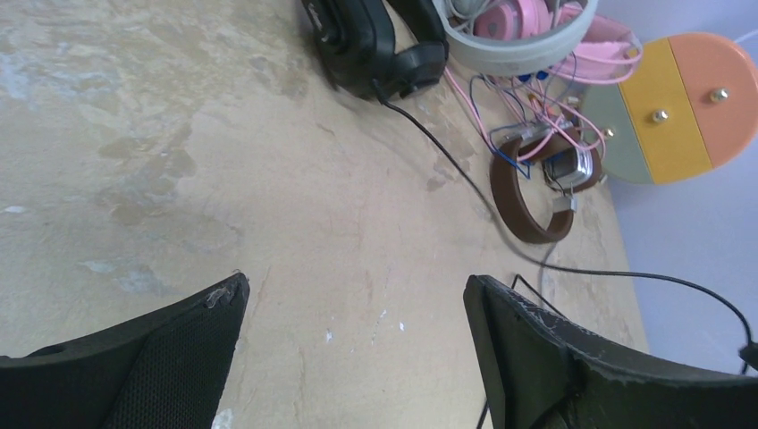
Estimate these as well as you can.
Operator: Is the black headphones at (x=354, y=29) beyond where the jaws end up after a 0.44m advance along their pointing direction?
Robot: No
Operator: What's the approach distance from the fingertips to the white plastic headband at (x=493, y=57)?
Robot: 33.1cm
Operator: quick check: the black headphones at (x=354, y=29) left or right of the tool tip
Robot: Left
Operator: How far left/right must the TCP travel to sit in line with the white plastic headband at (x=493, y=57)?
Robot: Right: 12.7cm
